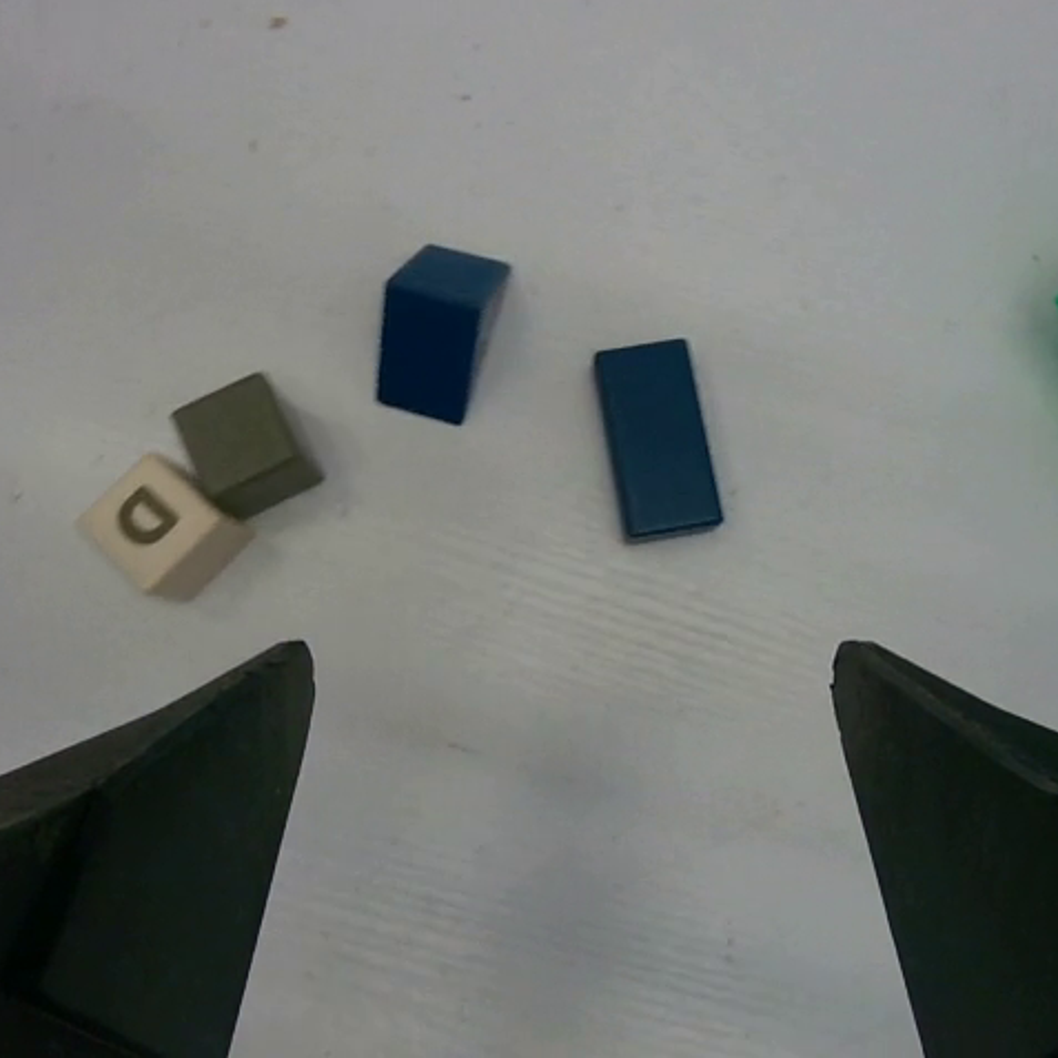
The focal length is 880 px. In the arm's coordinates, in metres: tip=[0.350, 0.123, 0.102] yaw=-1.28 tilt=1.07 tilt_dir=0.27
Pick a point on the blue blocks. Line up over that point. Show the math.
Blue blocks: at (446, 331)
Spot straight below the gripper: (570, 672)
Gap right in the picture ≈ -0.036 m
Gap up in the picture ≈ 0.099 m
Picture right, in the arm's axes = (cos(yaw), sin(yaw)) = (cos(-1.28), sin(-1.28)) = (0.287, -0.958)
Picture up, in the arm's axes = (-sin(yaw), cos(yaw)) = (0.958, 0.287)
Move = gap right × picture right + gap up × picture up = -0.036 × (0.287, -0.958) + 0.099 × (0.958, 0.287) = (0.085, 0.063) m
Target = tip + move = (0.350, 0.123) + (0.085, 0.063) = (0.435, 0.186) m
Length of the move = √(0.085² + 0.063²) = 0.106 m
Lined up already (within 0.02 m)? 0.106 ≥ 0.02, so no
